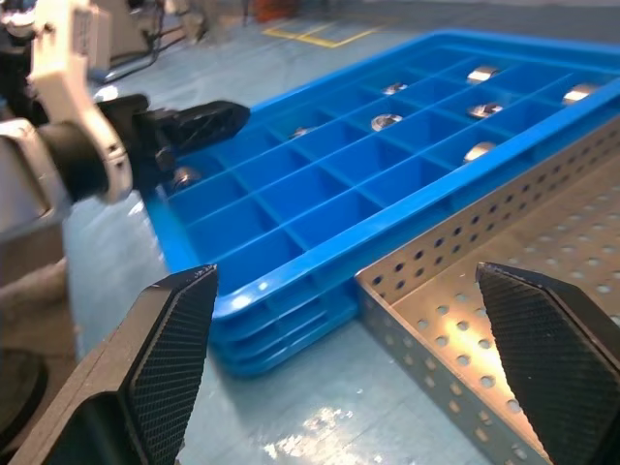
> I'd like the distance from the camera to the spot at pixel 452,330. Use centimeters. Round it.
21 cm
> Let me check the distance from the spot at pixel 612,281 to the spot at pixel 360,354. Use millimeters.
145 mm
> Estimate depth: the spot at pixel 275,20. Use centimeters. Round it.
96 cm
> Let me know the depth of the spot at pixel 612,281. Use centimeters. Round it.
21 cm
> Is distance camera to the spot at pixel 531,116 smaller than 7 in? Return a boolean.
false
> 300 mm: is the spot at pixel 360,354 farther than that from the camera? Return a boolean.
false
